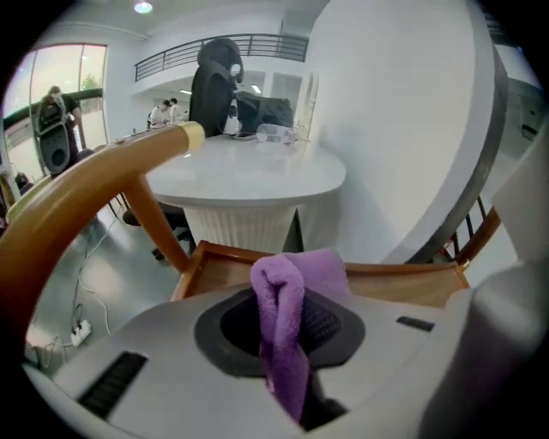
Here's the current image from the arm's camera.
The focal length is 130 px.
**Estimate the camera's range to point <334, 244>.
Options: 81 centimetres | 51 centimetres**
51 centimetres

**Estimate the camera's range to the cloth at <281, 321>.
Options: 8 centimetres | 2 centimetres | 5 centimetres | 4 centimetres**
8 centimetres

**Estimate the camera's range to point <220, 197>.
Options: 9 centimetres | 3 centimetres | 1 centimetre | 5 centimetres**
9 centimetres

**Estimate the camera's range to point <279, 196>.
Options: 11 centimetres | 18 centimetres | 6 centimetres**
11 centimetres

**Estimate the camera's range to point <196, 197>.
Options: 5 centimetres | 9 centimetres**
9 centimetres

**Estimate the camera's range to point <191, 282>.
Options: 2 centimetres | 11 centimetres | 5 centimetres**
11 centimetres

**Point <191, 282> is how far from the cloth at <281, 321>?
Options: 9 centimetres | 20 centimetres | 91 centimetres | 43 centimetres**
9 centimetres

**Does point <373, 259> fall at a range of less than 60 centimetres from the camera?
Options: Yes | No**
Yes

